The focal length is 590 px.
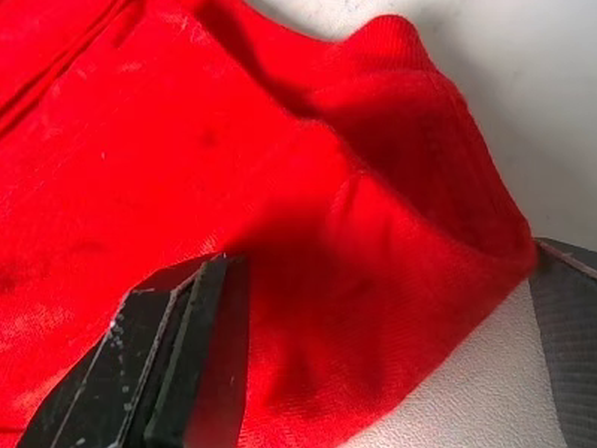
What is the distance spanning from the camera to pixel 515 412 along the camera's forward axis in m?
0.094

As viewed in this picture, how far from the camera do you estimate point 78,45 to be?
0.176m

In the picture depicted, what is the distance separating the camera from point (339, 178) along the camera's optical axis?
0.324 ft

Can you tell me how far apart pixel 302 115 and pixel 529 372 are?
6.3cm

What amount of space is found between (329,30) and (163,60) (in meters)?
0.043

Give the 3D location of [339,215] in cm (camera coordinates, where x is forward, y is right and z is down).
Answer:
(9.8, 0.7, -0.1)

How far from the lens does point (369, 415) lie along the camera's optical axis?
9.3 centimetres

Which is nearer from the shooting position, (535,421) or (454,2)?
(535,421)

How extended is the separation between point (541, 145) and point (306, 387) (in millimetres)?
61

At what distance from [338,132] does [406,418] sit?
0.169 feet

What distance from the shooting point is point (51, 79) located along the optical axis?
0.176 meters

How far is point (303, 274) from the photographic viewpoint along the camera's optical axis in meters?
0.099

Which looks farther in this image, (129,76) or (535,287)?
(129,76)

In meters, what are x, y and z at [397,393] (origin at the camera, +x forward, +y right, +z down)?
(0.092, 0.016, 0.027)

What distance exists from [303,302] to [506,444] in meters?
0.040

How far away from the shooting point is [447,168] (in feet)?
0.325

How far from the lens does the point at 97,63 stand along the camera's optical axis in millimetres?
169

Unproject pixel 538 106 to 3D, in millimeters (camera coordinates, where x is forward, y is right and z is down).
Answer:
(110, 46, -22)

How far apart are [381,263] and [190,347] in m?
0.037

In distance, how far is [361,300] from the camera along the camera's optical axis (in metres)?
0.095

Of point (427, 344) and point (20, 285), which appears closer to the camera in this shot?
point (427, 344)
